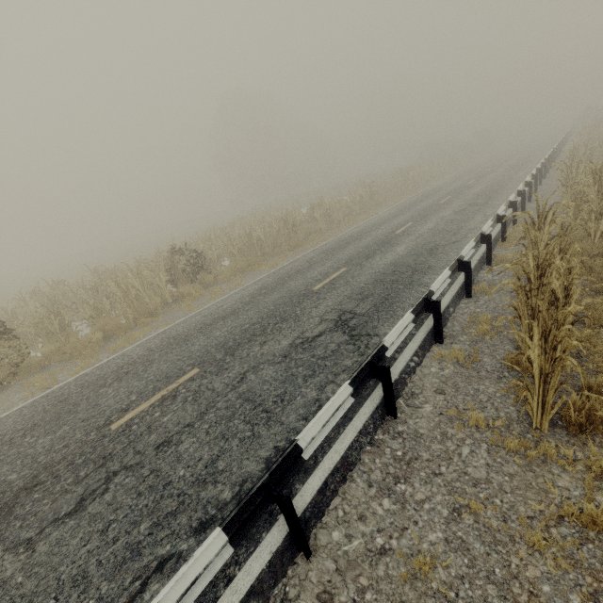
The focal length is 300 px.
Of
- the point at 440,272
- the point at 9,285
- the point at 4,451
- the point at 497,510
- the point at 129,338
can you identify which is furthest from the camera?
the point at 9,285

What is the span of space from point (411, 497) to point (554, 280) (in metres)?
3.14

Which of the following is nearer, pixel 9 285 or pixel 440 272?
pixel 440 272

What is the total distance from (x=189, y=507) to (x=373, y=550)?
2.11 metres

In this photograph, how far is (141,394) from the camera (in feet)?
19.6

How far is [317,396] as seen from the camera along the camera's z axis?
4793 millimetres

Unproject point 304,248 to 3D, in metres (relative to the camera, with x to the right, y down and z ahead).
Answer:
(0.17, -2.78, 15.77)

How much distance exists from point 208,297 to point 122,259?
22.9 meters

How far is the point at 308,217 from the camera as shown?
67.9 feet

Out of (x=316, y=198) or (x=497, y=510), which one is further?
(x=316, y=198)

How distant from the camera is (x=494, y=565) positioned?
2.60m

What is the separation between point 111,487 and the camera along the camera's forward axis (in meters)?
4.03

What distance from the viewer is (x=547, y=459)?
3.30 meters

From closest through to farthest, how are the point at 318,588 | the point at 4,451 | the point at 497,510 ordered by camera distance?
the point at 318,588 → the point at 497,510 → the point at 4,451

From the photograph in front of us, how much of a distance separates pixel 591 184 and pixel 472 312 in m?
5.52

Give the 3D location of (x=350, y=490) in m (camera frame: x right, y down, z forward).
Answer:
(0.56, 2.17, 3.46)

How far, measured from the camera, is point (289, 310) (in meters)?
8.00

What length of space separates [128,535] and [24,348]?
9335mm

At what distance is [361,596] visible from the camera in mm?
2625

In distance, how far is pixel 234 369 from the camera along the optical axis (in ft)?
19.6

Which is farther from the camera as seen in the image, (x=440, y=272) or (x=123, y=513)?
(x=440, y=272)
